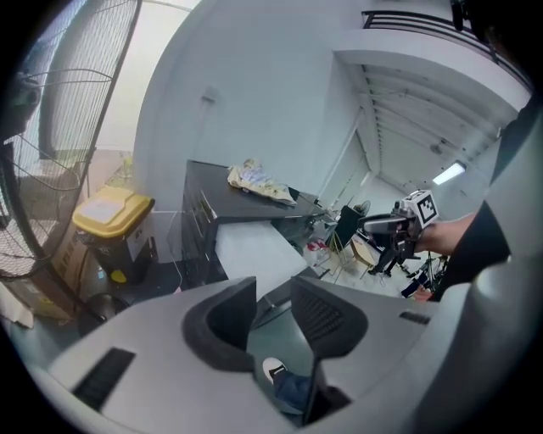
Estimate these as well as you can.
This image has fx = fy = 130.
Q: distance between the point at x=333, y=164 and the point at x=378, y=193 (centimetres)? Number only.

385.6

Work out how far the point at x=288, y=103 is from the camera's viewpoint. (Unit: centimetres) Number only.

86.8

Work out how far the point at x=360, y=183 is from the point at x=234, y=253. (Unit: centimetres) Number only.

535.4

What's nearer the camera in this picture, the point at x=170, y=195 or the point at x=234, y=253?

point at x=234, y=253

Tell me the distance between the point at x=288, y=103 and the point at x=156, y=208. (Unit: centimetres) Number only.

133.3

